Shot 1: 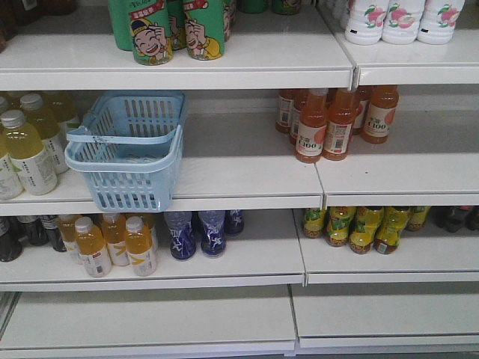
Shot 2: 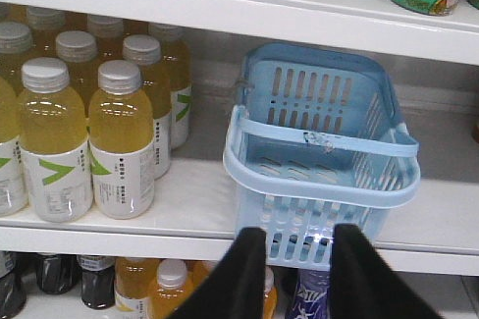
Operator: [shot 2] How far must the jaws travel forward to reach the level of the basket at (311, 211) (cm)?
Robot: Looking down the gripper's axis, the fingertips are behind the basket at (311, 211) by 32.2 centimeters.
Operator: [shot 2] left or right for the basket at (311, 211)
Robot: The basket at (311, 211) lies to the gripper's right.
